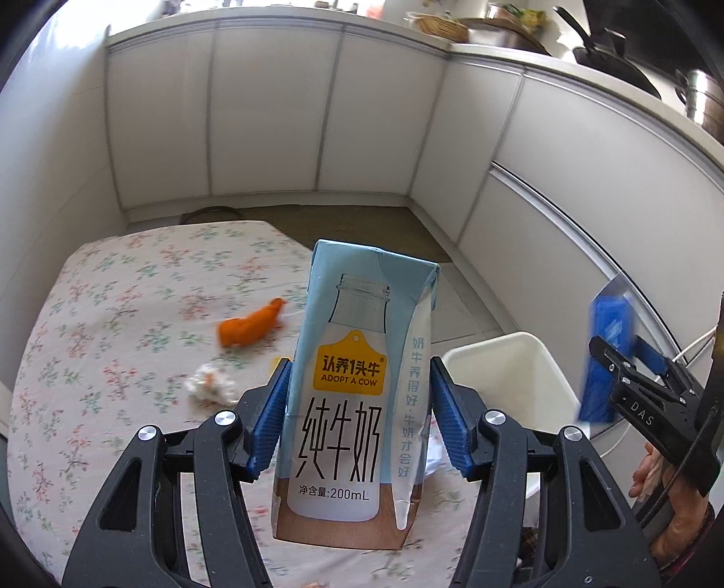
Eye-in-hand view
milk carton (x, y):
(358, 389)
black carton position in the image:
Black carton not found
